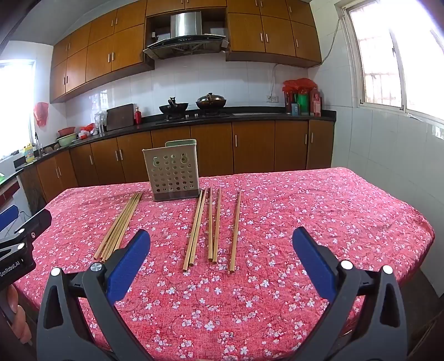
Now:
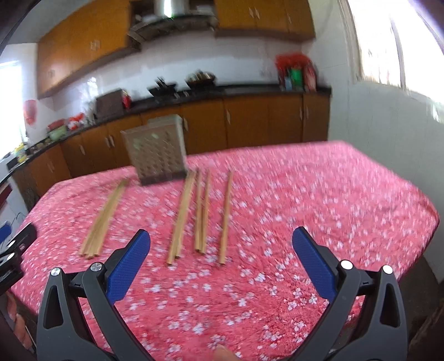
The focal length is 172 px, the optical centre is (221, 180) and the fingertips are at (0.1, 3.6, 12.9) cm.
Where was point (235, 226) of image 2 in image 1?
[243, 241]
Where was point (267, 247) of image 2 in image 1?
[271, 258]
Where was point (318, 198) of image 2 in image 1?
[317, 219]
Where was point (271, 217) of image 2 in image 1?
[275, 233]
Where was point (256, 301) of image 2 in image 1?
[261, 303]
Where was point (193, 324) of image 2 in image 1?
[204, 322]
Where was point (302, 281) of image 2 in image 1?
[301, 288]
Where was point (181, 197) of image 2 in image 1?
[194, 213]
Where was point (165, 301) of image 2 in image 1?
[179, 302]
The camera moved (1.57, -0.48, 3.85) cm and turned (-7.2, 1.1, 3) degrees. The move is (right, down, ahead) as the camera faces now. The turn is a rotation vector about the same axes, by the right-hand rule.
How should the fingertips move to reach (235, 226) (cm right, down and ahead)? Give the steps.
In image 1: (243, 241)
Lens distortion: too large to triangulate
Depth ≈ 26.2 cm
Right of the camera ≈ 2.1 cm
Down from the camera ≈ 7.3 cm
Offset = (right, down, depth) − fingertips = (2.1, 7.3, 26.2) − (0.1, 3.6, 12.9) = (2.0, 3.7, 13.3) cm
Between the fingers? no
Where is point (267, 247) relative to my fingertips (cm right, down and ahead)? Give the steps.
In image 1: (271, 258)
Lens distortion: too large to triangulate
Depth ≈ 22.2 cm
Right of the camera ≈ 6.4 cm
Down from the camera ≈ 9.3 cm
Offset = (right, down, depth) − fingertips = (6.4, 9.3, 22.2) − (0.1, 3.6, 12.9) = (6.3, 5.7, 9.3) cm
Between the fingers? no
